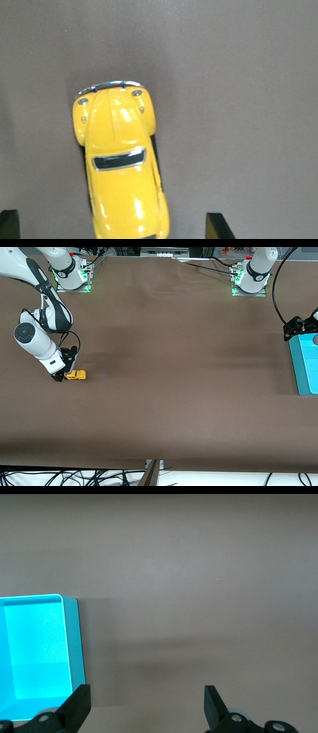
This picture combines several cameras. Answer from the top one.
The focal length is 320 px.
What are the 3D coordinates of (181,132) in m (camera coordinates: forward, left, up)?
(0.207, -0.014, -0.008)

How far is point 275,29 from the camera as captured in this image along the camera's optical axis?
0.206m

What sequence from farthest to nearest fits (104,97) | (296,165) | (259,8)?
1. (296,165)
2. (259,8)
3. (104,97)

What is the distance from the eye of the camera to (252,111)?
0.694 feet

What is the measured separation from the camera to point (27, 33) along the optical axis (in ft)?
0.600

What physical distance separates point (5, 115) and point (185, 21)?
125 mm

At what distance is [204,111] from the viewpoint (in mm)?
207

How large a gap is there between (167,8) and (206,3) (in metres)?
0.024

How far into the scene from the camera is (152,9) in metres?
0.192

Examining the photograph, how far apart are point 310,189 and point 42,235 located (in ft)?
0.602

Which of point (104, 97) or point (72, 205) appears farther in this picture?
point (72, 205)

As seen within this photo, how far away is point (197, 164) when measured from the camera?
212mm

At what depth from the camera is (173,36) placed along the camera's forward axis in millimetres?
197

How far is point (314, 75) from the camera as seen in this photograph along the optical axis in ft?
0.703

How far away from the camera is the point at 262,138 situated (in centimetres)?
21.6

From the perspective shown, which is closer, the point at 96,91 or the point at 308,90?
the point at 96,91

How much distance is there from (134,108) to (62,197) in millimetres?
78

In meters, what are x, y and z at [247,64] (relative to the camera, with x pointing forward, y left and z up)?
(0.206, -0.057, 0.036)

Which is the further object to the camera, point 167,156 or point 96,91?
point 167,156

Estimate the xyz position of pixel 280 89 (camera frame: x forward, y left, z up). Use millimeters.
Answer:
(212, -79, 20)

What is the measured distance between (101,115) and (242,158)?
100 mm

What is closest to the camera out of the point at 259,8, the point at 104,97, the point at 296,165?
the point at 104,97

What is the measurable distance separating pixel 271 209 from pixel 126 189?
4.28 inches
